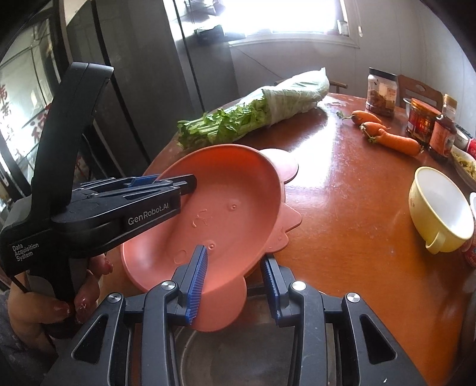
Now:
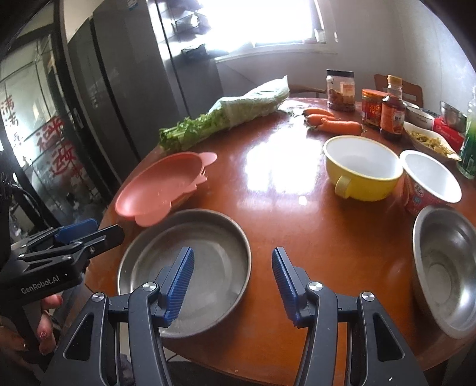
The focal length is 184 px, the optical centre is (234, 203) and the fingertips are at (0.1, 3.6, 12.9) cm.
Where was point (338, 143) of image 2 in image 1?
[423, 176]
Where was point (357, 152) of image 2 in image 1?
[437, 190]
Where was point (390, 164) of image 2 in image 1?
[460, 207]
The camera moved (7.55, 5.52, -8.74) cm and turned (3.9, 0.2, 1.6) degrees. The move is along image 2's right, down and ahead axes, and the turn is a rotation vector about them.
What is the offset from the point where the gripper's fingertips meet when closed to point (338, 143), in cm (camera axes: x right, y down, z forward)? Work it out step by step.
Match in image 1: (423, 176)
Lens distortion: too large to triangulate
Estimated depth ≈ 22.1 cm
Right of the camera ≈ 14.7 cm
Down from the camera ≈ -8.4 cm
Offset = (right, down, depth) - fingertips = (14.7, -8.4, 22.1) - (0.1, 3.6, 12.9) = (14.6, -12.0, 9.2) cm
Between the fingers? no
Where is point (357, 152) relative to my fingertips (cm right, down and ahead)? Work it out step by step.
Match in image 1: (437, 190)
Lens distortion: too large to triangulate
Estimated depth ≈ 21.8 cm
Right of the camera ≈ 17.9 cm
Down from the camera ≈ -7.4 cm
Offset = (right, down, depth) - fingertips = (17.9, -7.4, 21.8) - (0.1, 3.6, 12.9) = (17.8, -11.0, 8.9) cm
Between the fingers? no
